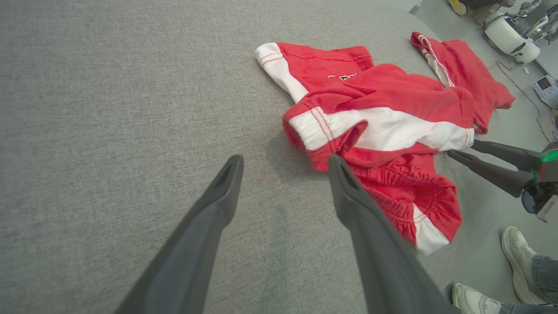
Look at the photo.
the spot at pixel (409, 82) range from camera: 8.6 inches
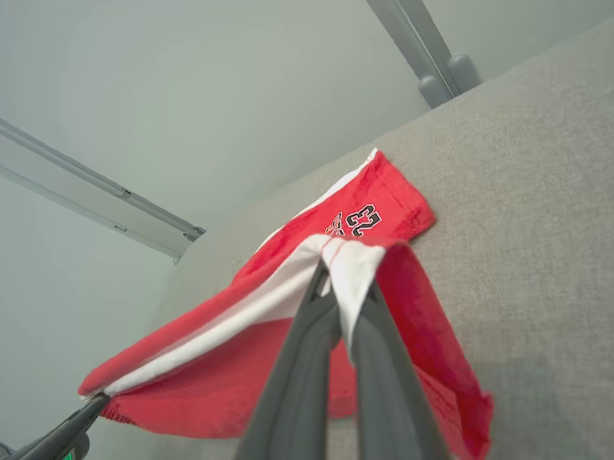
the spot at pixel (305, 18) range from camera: 20.8 inches
